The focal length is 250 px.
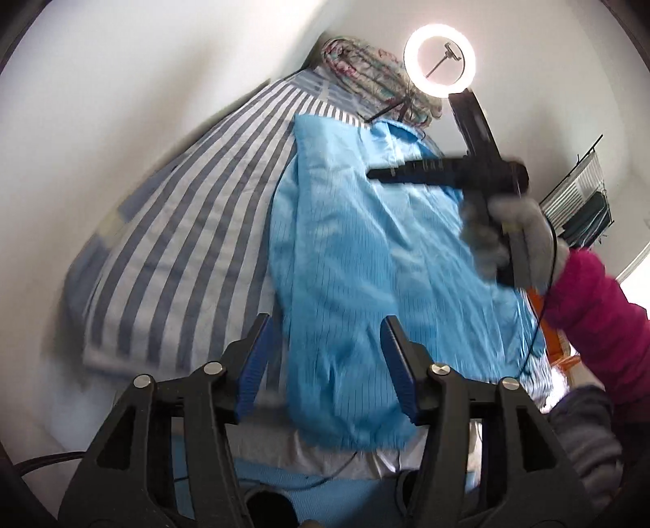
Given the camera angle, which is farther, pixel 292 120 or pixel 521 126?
pixel 521 126

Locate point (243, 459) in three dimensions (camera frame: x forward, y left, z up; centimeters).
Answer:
(12.7, 5.8, -14.1)

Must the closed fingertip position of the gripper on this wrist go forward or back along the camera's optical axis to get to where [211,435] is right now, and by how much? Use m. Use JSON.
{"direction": "back", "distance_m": 0.081}

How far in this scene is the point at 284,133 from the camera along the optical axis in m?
0.393

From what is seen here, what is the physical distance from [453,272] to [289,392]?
1.144 feet

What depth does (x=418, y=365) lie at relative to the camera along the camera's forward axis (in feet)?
0.273

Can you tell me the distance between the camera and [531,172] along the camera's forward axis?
74.33 inches

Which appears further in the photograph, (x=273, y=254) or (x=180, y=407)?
(x=273, y=254)

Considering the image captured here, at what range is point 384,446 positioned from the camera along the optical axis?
0.553ft

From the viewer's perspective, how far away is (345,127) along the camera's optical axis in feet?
1.823

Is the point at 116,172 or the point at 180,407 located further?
the point at 116,172

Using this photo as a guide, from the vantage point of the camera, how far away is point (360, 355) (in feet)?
0.681

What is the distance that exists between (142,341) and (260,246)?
140mm

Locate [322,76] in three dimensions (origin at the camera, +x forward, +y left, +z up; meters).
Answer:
(1.144, 0.018, 1.013)

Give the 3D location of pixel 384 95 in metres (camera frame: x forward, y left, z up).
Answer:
(1.214, -0.342, 0.944)

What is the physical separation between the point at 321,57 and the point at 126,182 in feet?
4.408

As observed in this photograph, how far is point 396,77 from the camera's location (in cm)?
112.1

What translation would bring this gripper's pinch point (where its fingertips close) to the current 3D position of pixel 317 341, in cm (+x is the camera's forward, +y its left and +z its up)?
(7.1, 0.6, -3.5)

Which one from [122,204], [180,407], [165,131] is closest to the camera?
[180,407]

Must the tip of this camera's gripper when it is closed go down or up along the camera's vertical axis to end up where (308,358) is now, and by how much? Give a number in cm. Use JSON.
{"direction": "down", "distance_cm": 4.4}

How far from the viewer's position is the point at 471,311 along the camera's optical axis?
36.7 cm

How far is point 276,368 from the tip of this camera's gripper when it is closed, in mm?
78

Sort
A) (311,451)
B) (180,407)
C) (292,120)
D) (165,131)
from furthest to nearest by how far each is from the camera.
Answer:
(292,120)
(165,131)
(311,451)
(180,407)

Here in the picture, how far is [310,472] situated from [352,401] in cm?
6.9

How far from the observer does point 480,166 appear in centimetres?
18.0

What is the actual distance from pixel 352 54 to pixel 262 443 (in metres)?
1.537

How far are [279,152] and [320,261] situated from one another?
195 mm
